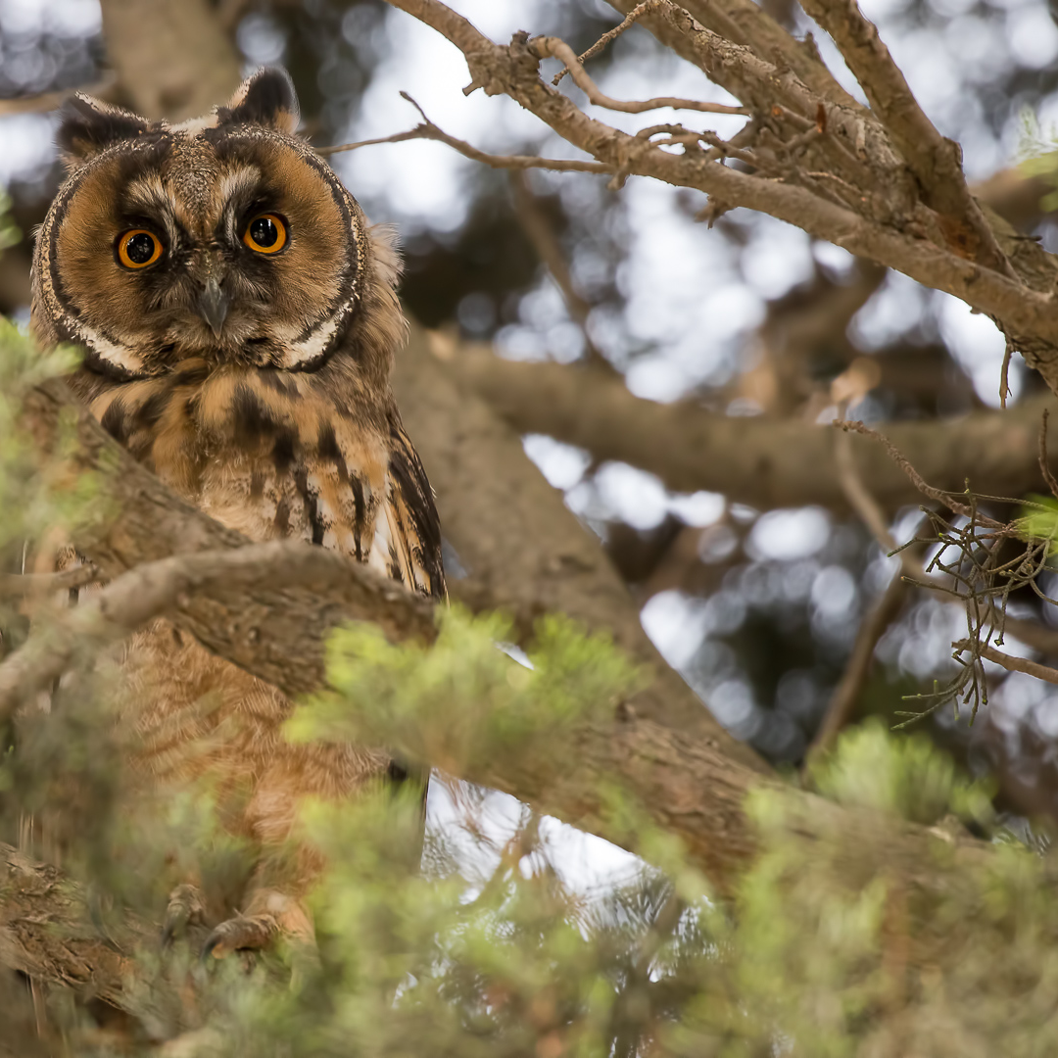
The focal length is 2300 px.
please estimate depth for the owl at (x=235, y=424)
Use centimeters.
68.7

